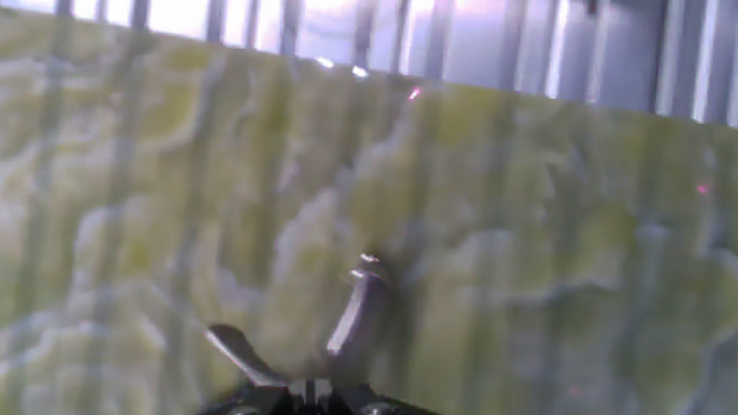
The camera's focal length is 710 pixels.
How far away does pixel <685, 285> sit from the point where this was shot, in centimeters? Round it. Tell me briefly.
Seen from the camera, pixel <685, 285> lies at a depth of 38 centimeters.
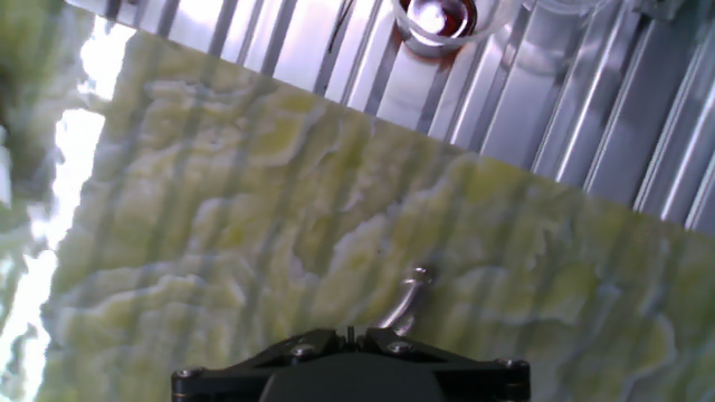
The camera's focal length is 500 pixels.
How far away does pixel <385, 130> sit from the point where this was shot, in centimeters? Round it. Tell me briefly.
Seen from the camera, pixel <385, 130> lies at a depth of 36 centimeters.
